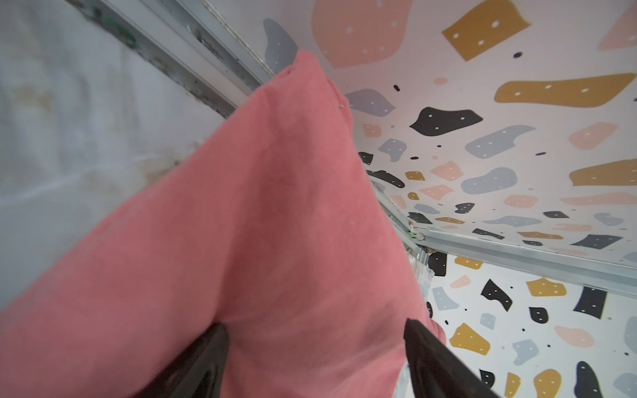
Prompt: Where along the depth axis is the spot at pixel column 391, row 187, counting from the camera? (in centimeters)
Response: 30 cm

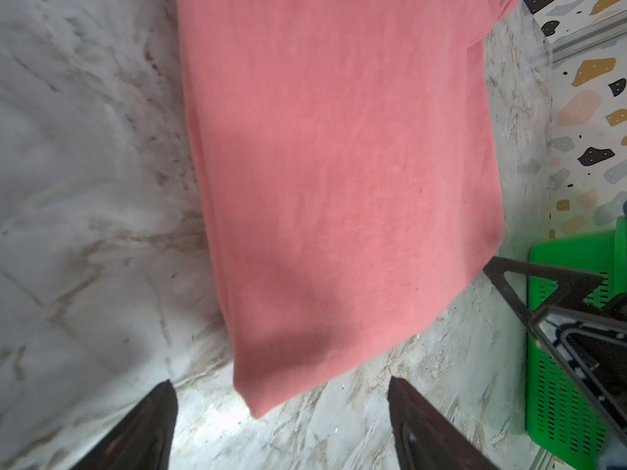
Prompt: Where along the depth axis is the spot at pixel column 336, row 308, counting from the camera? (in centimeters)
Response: 12 cm

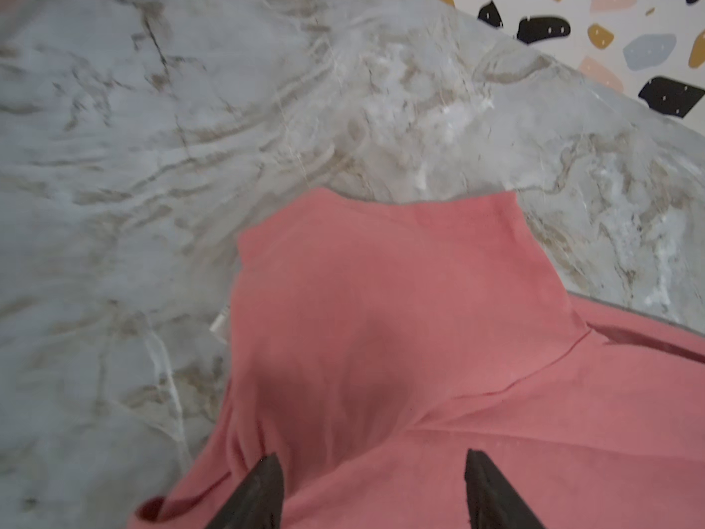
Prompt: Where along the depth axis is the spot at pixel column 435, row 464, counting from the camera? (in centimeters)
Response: 17 cm

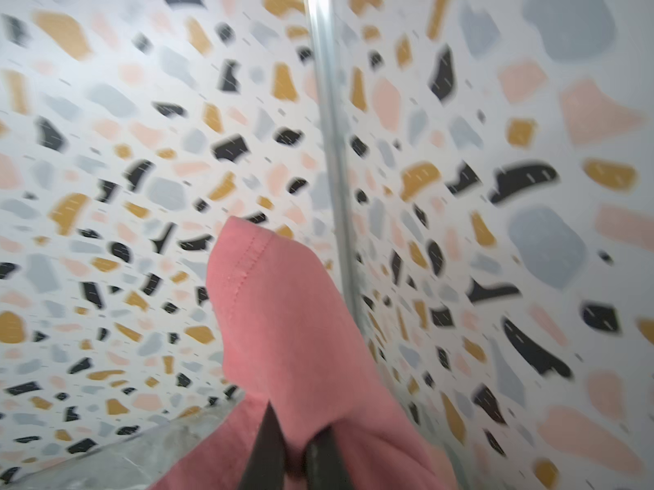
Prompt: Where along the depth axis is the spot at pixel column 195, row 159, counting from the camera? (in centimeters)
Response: 42 cm

